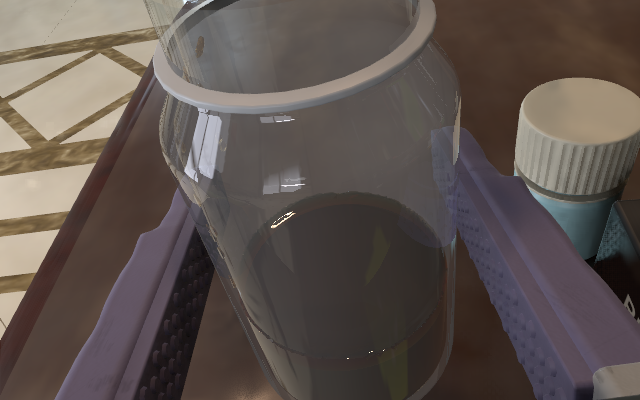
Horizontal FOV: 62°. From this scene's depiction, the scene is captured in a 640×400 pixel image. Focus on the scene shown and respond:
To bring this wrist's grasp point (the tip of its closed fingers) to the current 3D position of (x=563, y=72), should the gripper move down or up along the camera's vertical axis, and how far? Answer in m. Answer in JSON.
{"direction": "up", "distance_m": 0.078}

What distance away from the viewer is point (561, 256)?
0.10 meters

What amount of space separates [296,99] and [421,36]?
26 millimetres

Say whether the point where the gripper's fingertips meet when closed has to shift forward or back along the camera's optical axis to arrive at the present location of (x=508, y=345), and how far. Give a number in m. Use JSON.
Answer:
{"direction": "forward", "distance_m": 0.057}

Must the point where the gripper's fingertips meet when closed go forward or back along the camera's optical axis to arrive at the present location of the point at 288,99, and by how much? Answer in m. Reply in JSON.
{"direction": "back", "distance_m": 0.083}

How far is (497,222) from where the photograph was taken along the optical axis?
0.11 meters

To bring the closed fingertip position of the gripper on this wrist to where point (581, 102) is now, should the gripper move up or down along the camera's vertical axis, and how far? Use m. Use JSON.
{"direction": "up", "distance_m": 0.031}

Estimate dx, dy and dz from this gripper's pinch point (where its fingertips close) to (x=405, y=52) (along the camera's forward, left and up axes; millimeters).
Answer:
(-78, -12, 16)

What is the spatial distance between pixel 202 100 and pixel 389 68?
0.104 ft

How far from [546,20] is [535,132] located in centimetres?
24.8

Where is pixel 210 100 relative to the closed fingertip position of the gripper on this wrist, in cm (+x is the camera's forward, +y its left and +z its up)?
(-7.9, 2.1, 0.7)

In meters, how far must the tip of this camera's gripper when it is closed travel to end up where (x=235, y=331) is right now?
0.12

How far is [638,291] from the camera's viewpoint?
18.6 centimetres

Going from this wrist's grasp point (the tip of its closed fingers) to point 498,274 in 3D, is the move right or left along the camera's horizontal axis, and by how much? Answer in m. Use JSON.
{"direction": "right", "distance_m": 0.033}

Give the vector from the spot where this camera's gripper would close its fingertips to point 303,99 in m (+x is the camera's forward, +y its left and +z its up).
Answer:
(-0.083, 0.005, 0.007)

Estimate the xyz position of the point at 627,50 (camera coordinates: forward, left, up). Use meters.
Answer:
(0.367, -0.213, 0.104)

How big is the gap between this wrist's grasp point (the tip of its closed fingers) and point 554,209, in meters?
0.12

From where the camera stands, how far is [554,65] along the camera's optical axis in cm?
36.8

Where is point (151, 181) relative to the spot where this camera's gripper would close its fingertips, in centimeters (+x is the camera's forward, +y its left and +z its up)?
(17.9, 11.3, 0.3)

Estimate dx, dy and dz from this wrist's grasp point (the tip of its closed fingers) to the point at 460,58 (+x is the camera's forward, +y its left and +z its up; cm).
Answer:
(22.6, -10.2, 9.6)
